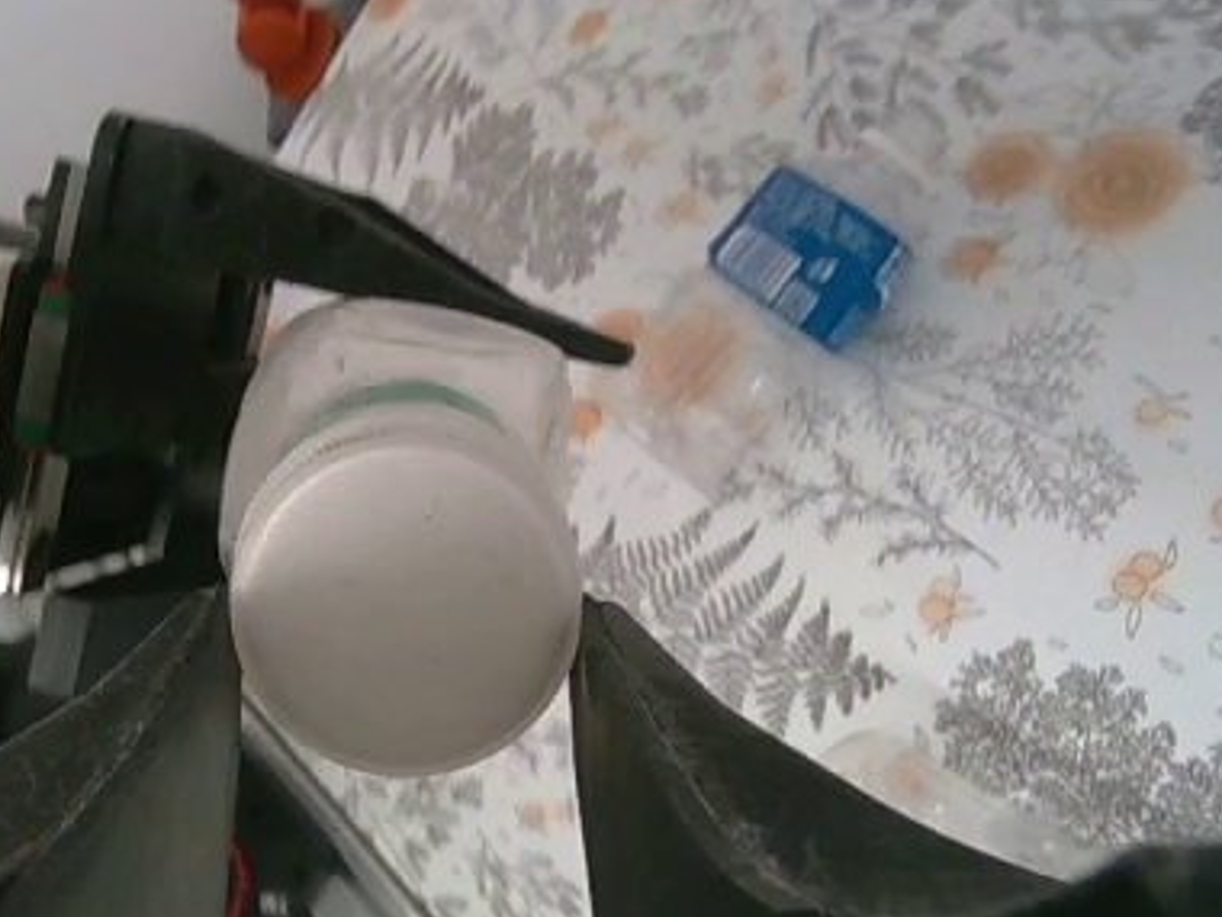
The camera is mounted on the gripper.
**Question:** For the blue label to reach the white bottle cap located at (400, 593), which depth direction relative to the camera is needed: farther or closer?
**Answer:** closer

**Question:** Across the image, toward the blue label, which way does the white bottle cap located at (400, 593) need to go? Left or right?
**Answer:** right

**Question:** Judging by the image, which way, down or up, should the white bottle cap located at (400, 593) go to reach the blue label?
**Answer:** up

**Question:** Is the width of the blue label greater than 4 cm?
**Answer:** Yes.

